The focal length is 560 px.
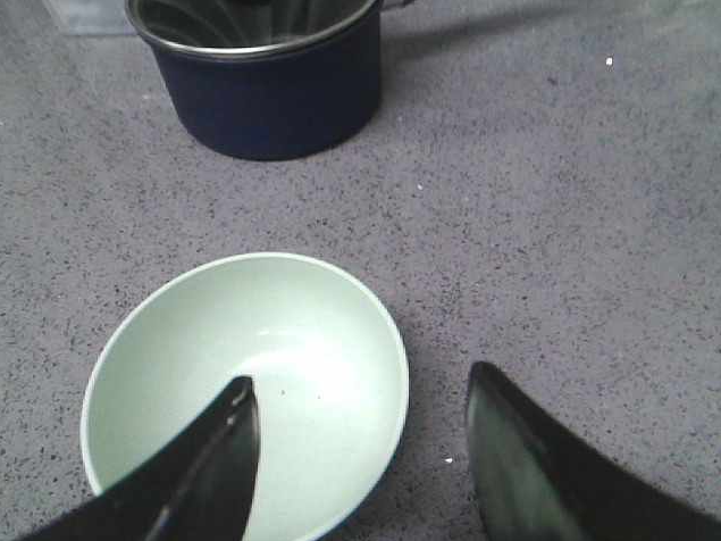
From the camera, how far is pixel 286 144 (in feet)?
1.240

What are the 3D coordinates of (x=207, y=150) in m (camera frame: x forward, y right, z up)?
(0.402, -0.111, 0.086)

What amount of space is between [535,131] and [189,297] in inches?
10.45

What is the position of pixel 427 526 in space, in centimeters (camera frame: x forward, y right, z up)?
(25.1, 3.0, -11.3)

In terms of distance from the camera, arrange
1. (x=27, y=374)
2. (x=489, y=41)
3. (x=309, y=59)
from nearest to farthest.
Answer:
(x=27, y=374) < (x=309, y=59) < (x=489, y=41)

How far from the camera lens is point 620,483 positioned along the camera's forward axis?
0.072 m

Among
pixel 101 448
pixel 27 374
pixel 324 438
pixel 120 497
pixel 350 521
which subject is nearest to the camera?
pixel 120 497

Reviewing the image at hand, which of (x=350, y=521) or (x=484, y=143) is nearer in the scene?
(x=350, y=521)

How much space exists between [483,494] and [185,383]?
212mm

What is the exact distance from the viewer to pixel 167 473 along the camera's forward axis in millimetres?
78

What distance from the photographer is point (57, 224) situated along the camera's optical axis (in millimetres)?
366

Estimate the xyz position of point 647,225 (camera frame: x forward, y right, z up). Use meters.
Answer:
(0.342, 0.174, 0.027)

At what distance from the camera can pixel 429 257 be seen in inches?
13.21

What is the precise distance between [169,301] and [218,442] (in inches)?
7.75

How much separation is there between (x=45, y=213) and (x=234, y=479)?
0.346 m

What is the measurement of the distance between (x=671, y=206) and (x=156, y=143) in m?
0.351

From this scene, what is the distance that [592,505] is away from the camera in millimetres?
66

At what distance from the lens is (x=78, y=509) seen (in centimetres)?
7.1

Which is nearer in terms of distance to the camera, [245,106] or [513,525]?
[513,525]

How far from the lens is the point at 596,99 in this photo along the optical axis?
413 mm

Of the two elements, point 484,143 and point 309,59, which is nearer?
point 309,59

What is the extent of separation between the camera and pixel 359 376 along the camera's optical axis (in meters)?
0.282

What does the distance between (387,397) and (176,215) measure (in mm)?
199
